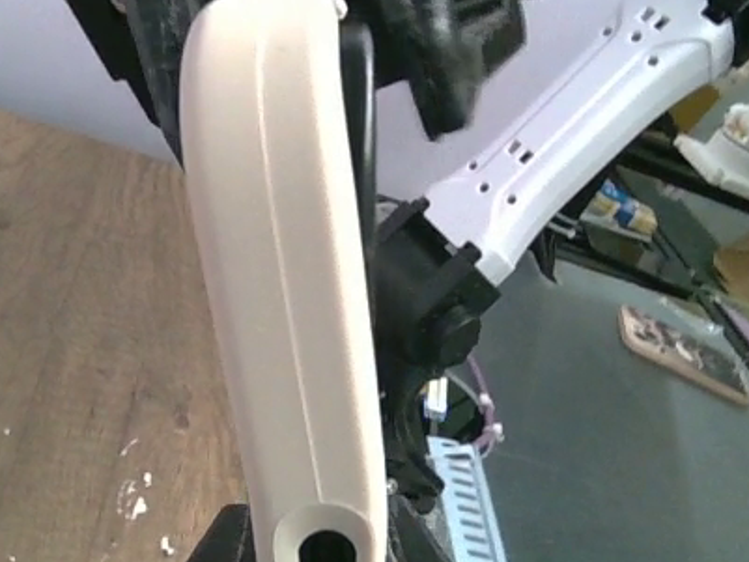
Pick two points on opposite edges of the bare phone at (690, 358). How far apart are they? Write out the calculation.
Real size: about 15.2 cm
Opposite edges: (620, 322), (746, 387)
Size in pixels = sqrt((746 - 620)^2 + (387 - 322)^2) = 142 px
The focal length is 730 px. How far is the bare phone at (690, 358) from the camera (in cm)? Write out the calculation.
Depth = focal length * real size / size in pixels = 730 * 15.2 / 142 = 78.1 cm
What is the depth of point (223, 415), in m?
0.48
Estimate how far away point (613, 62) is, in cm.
41.9
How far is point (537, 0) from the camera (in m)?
0.68
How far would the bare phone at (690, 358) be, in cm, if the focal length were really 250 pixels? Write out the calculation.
Depth = focal length * real size / size in pixels = 250 * 15.2 / 142 = 26.8 cm
